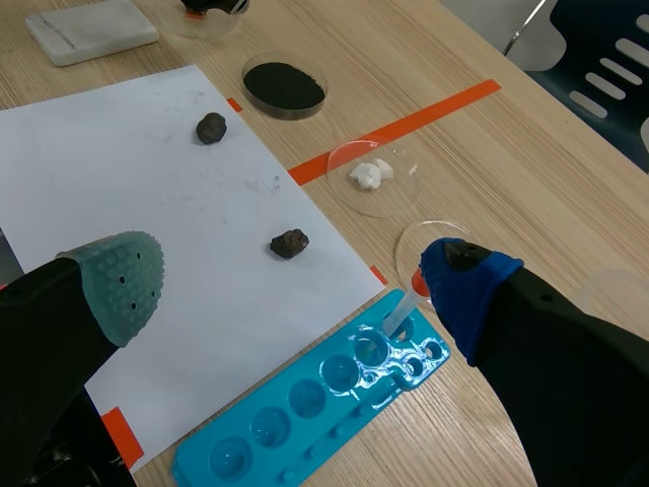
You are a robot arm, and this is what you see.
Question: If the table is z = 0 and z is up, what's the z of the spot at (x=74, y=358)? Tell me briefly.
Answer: It's 7 inches up.

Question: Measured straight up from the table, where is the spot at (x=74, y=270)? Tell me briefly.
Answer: It's 8 inches up.

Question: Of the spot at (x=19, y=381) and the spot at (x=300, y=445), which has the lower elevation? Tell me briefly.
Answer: The spot at (x=300, y=445) is lower.

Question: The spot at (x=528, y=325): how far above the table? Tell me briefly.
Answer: It's 8 inches up.

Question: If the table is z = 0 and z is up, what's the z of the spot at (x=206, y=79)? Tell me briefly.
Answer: Its height is 0 inches.

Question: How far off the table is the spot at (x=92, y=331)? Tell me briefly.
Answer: It's 7 inches up.

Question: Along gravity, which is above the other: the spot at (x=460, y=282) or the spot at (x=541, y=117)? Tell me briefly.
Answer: It's the spot at (x=460, y=282).

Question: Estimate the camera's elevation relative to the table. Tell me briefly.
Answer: The camera is at 11 inches.

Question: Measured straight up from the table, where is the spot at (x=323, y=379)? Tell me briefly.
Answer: Its height is 3 inches.

